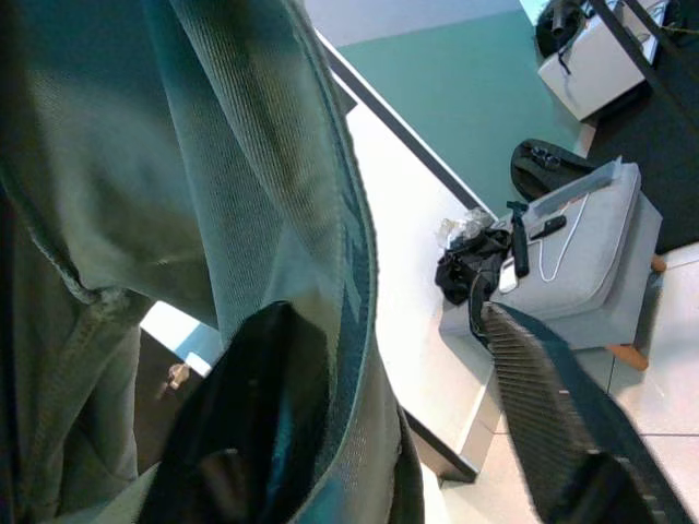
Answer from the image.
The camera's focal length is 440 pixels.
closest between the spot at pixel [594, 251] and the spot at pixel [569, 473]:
The spot at pixel [569, 473]
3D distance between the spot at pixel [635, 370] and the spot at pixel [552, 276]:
12.2 inches
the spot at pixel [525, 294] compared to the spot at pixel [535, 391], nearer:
The spot at pixel [535, 391]
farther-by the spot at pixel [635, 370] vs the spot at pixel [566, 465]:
38.0 inches
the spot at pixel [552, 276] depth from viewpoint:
39.8 inches
